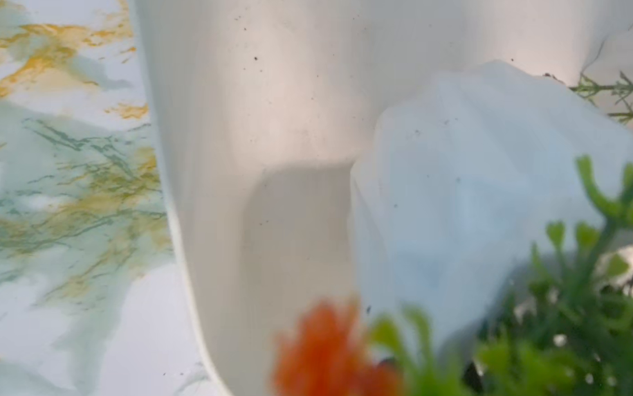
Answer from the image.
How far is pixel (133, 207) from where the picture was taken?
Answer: Estimated at 8.0 in.
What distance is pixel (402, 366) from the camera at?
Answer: About 2.9 in.
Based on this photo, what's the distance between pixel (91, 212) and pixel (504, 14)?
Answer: Looks like 7.2 in.
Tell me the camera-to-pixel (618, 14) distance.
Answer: The depth is 7.4 in.
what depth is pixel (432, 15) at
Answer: That's 7.2 in.
